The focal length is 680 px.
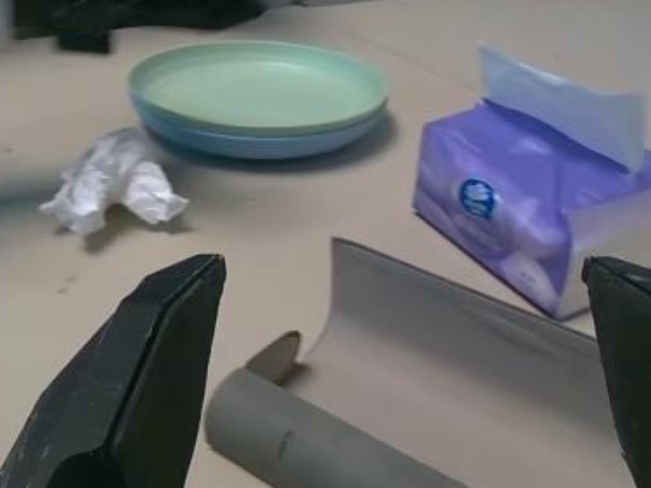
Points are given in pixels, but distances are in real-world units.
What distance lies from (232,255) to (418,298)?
0.121m

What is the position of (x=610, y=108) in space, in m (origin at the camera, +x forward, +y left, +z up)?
(0.304, -0.129, 0.062)

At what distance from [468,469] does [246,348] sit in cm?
10.5

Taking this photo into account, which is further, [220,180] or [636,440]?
[220,180]

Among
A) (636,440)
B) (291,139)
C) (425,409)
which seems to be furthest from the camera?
(291,139)

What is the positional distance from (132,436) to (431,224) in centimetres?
32.3

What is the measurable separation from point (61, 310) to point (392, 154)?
0.253 m

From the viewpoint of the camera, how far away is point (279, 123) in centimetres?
49.7

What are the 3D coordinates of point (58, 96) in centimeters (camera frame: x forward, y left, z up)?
(52.1, 20.6, 11.4)

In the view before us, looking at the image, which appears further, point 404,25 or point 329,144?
point 404,25

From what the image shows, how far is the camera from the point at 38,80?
0.547 metres

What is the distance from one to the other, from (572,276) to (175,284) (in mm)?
250

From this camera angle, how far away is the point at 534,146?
0.353 metres

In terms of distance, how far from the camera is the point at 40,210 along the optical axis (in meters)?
0.378

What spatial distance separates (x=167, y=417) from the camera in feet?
0.322

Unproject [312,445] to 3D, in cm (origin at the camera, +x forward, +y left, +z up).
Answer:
(22.5, 0.4, -6.6)

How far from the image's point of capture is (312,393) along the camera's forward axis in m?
0.275

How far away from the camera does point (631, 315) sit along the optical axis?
0.349 feet

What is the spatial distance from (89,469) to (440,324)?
0.675 ft

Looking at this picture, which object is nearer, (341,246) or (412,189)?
(341,246)

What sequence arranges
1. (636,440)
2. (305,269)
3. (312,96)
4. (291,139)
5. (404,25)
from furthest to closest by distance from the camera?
(404,25), (312,96), (291,139), (305,269), (636,440)

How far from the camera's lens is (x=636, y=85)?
65.5cm

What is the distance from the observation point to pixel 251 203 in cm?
40.3
